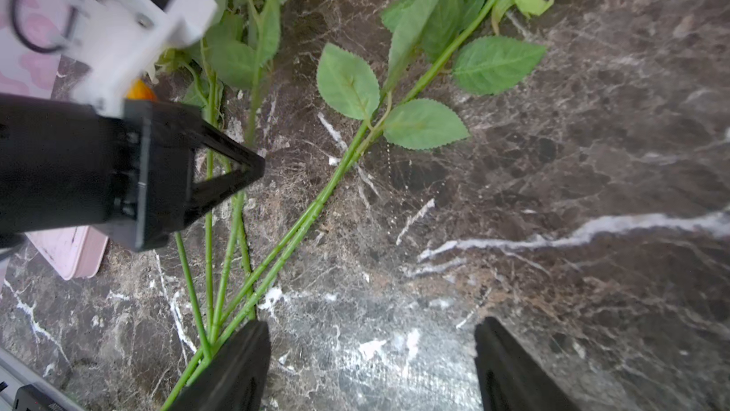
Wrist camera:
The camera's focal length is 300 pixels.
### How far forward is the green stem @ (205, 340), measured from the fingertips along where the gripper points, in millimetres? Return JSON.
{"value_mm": 101}

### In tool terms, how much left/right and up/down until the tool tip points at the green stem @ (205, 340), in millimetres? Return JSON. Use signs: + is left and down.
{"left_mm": 138, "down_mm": 149}

